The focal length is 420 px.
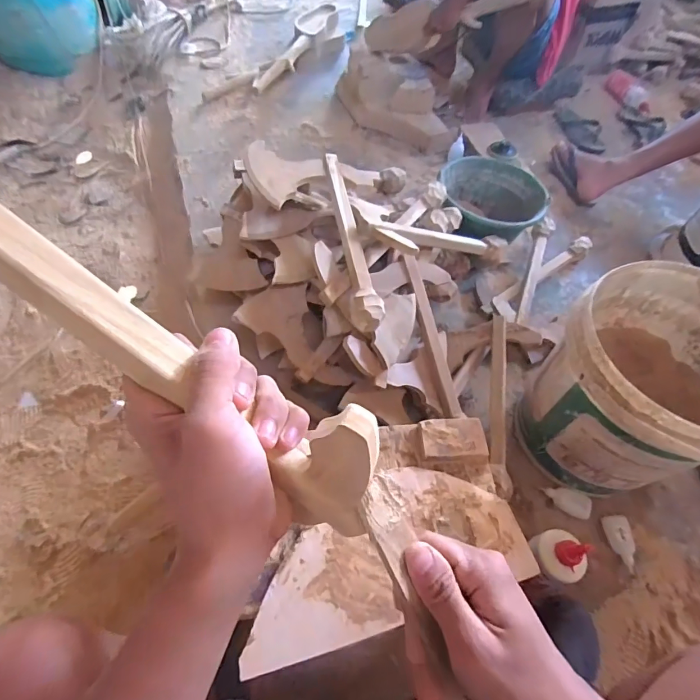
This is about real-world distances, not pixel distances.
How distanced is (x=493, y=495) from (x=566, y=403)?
19.4 centimetres

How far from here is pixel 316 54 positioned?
1560 mm

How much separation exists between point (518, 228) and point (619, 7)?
3.961 feet

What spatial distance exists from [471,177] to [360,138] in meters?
0.529

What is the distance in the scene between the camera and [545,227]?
1.077 meters

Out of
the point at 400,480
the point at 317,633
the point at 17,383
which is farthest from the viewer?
the point at 17,383

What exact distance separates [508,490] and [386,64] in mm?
1248

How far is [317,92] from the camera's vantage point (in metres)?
1.503

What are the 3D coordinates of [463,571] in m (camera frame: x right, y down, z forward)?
(0.070, 0.137, 0.260)

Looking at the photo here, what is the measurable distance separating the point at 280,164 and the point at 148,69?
121.1cm

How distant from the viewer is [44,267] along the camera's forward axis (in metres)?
0.212

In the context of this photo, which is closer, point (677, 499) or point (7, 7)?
point (677, 499)

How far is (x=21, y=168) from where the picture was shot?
4.335ft

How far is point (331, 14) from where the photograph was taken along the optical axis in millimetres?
1619

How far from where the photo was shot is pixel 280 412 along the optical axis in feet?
0.786

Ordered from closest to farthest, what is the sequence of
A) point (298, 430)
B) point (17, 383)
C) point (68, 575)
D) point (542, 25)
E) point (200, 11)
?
point (298, 430), point (68, 575), point (17, 383), point (542, 25), point (200, 11)

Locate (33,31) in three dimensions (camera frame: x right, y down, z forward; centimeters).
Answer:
(-101.1, -102.0, 134.5)

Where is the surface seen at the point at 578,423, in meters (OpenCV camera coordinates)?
(0.352, 0.114, 0.648)

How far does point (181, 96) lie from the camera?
1449 mm

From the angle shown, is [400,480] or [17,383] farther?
[17,383]

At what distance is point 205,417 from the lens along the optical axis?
0.206 m

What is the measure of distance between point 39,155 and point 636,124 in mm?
1977

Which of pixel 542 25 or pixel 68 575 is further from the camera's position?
pixel 542 25
